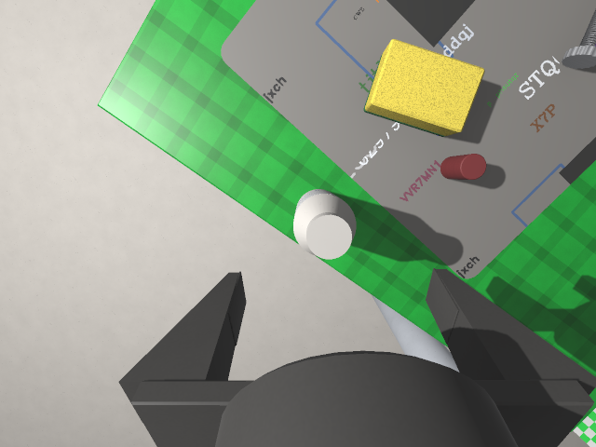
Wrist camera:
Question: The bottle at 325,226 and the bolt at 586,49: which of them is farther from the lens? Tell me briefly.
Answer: The bolt is deeper.

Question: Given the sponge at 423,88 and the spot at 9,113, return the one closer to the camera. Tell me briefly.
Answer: The sponge at 423,88 is in front.

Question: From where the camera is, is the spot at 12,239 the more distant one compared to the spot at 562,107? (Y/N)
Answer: Y.

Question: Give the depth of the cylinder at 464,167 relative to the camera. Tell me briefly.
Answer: That's 28.1 cm.

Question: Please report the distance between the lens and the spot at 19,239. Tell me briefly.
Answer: Depth: 114.1 cm.

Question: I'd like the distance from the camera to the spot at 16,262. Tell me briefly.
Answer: 115.5 cm.

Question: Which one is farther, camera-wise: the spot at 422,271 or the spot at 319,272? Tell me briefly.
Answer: The spot at 319,272 is further.

